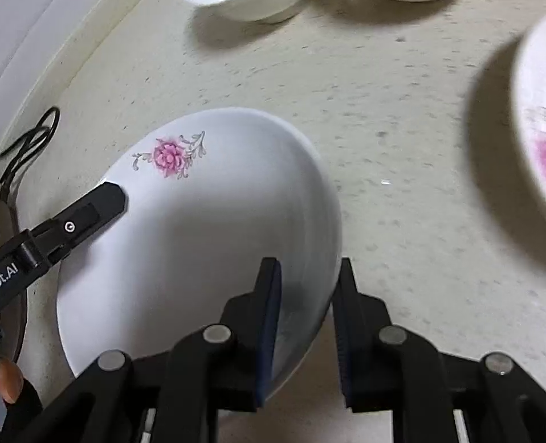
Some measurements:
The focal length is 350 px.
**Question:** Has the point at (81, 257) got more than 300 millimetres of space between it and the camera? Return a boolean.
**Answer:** False

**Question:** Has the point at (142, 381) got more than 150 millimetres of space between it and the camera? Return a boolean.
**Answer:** False

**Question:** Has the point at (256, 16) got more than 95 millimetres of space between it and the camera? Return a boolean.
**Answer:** True

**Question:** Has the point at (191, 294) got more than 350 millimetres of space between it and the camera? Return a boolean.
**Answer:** False

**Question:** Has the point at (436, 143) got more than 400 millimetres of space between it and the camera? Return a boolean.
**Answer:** False

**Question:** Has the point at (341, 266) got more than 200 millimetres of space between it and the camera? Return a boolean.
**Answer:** False

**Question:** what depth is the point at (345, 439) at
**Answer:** 143 millimetres.

